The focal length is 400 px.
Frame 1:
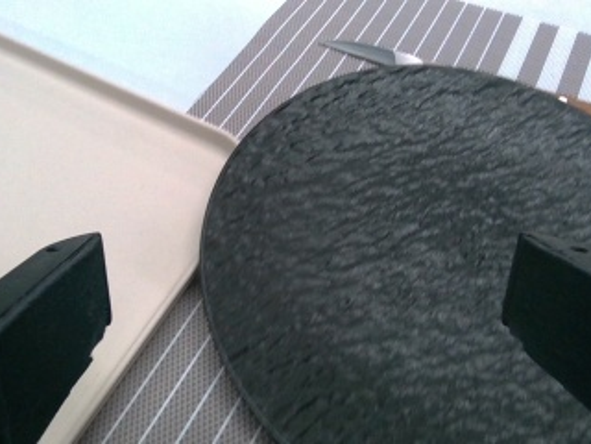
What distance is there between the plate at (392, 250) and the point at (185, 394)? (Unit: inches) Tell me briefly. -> They're about 4 inches apart.
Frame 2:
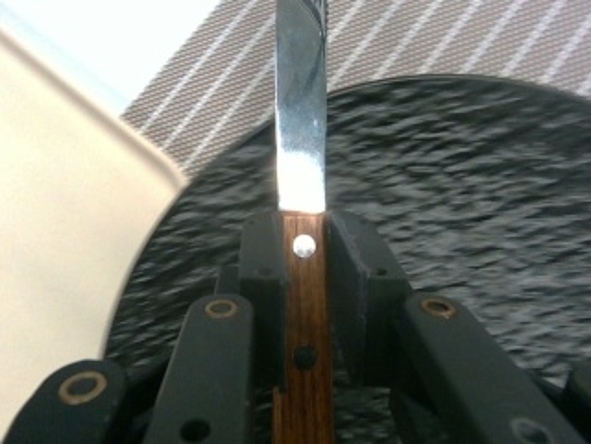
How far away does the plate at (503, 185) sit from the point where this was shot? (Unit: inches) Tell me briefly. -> Estimated at 5 inches.
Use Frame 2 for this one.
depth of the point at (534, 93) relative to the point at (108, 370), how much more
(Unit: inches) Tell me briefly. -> Approximately 3 inches.
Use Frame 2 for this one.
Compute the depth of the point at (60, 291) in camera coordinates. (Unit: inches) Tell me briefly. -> Roughly 6 inches from the viewpoint.
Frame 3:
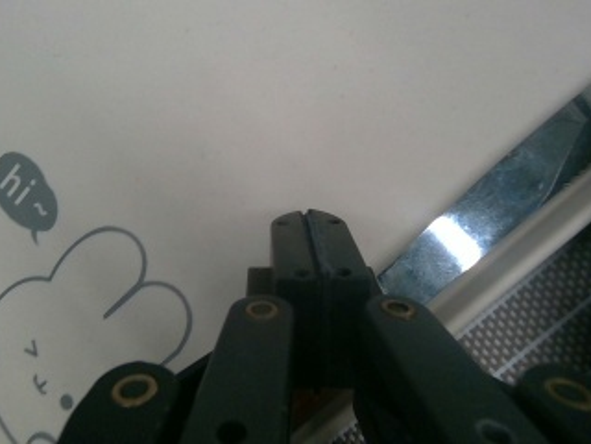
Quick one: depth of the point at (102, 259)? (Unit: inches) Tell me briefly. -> Estimated at 5 inches.
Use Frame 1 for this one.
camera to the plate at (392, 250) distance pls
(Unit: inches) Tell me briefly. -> It's about 7 inches away.
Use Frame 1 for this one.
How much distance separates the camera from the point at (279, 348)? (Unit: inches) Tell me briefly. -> Approximately 6 inches.
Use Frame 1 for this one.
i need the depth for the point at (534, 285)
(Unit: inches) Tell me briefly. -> It's about 3 inches away.
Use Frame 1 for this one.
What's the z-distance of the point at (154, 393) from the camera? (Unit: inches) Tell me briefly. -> Estimated at 6 inches.
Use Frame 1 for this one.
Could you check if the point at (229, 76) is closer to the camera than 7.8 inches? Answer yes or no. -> No
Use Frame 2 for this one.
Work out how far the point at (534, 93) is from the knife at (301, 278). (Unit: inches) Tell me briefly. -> Roughly 4 inches.
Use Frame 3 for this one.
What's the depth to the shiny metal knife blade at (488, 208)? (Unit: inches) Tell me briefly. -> Looks like 4 inches.
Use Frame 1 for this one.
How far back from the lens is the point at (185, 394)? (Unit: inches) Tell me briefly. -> Close to 6 inches.
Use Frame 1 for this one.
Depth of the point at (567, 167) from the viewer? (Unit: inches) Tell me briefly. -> I'd say 8 inches.
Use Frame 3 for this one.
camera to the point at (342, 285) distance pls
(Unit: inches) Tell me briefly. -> The point at (342, 285) sits about 3 inches away.
